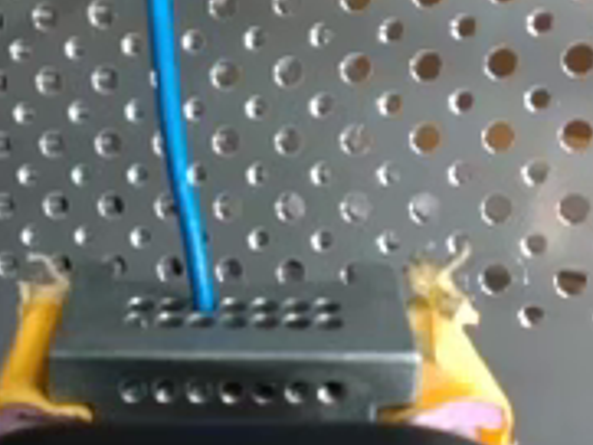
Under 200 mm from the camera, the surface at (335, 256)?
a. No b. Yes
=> a
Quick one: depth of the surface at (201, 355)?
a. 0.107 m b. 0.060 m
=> a
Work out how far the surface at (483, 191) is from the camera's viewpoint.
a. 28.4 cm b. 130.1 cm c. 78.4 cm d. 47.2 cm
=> a
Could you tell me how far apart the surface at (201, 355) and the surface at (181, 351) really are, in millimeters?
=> 2 mm
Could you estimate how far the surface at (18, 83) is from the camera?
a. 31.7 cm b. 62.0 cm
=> a
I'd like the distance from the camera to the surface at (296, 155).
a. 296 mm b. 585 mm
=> a
